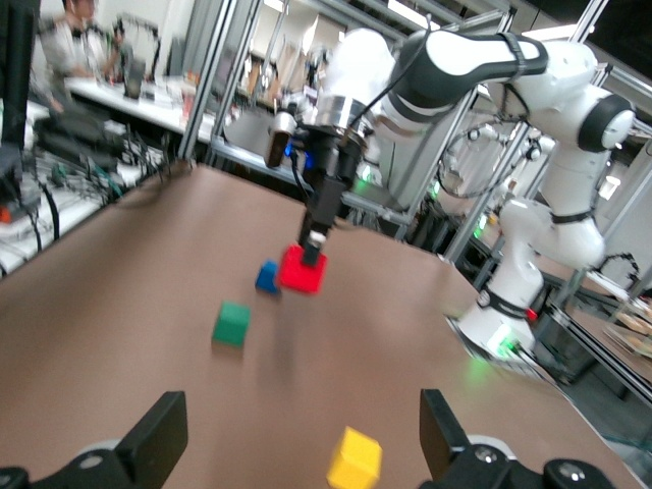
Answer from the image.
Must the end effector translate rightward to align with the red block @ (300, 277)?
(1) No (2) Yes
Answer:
(1)
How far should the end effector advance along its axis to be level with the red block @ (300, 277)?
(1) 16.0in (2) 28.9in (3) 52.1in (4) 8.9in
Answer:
(1)
